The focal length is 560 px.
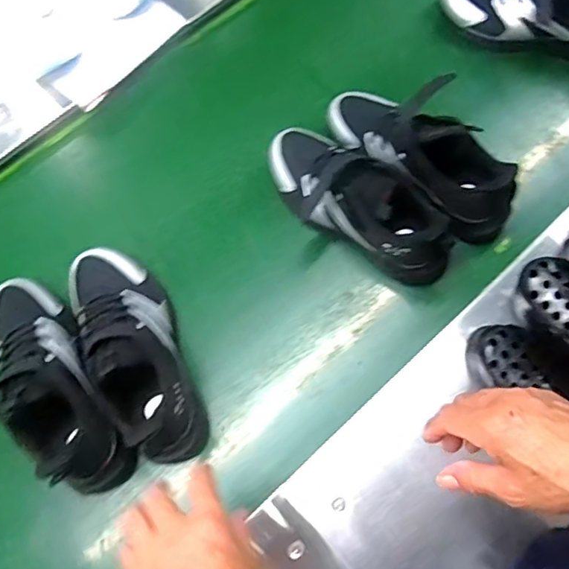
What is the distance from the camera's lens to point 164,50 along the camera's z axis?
2.663 ft

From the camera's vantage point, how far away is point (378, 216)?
615 millimetres

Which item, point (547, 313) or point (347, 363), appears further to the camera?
point (347, 363)

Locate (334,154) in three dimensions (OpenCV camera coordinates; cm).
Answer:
(6.2, -15.9, 67.5)

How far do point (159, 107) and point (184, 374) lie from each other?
1.338 ft

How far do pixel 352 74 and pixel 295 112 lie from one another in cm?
11.1

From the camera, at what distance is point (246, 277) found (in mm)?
714

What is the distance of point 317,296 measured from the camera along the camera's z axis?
69.1cm

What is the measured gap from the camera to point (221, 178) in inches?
30.81

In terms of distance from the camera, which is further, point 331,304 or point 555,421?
point 331,304

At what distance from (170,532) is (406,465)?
27.2 centimetres

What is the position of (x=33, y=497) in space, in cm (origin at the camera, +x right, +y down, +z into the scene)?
(-28.1, 24.0, 65.8)

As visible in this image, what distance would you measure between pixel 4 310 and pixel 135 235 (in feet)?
0.57

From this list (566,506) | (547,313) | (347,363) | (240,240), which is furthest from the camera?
(240,240)

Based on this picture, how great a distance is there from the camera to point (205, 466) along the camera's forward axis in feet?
1.58

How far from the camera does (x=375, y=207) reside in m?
0.61

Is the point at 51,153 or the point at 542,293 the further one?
the point at 51,153

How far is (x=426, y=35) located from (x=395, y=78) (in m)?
0.08

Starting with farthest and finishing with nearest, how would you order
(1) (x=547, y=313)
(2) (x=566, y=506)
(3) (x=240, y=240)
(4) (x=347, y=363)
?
(3) (x=240, y=240)
(4) (x=347, y=363)
(1) (x=547, y=313)
(2) (x=566, y=506)

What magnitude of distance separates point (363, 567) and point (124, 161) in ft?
1.96

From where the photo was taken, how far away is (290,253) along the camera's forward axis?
717mm

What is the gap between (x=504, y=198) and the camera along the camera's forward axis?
2.056ft

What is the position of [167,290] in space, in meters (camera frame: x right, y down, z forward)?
(-0.143, 0.007, 0.705)
